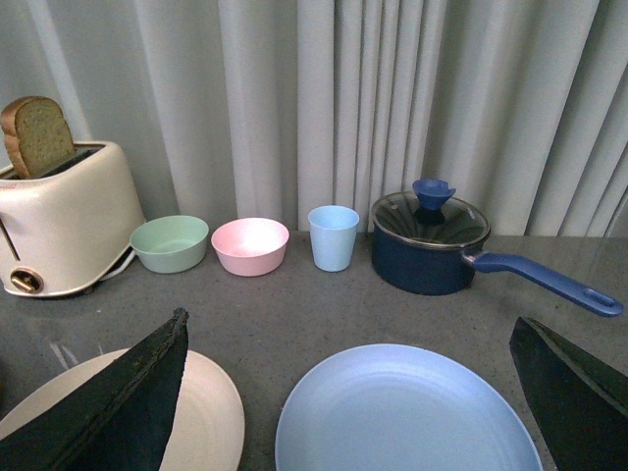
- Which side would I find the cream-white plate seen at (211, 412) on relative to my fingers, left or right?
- For the cream-white plate seen at (211, 412), it's left.
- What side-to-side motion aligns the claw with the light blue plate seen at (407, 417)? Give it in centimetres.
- From here, 8.3 centimetres to the right.
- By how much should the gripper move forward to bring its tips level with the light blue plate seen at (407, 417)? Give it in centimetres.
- About 16.8 centimetres.
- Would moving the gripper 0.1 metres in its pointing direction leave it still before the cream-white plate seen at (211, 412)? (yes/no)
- yes
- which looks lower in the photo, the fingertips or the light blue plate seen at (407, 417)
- The light blue plate seen at (407, 417) is lower in the photo.
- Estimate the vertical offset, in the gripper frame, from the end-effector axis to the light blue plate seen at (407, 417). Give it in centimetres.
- It's 27.2 centimetres down in the gripper's frame.
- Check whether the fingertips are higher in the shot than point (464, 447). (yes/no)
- Yes.
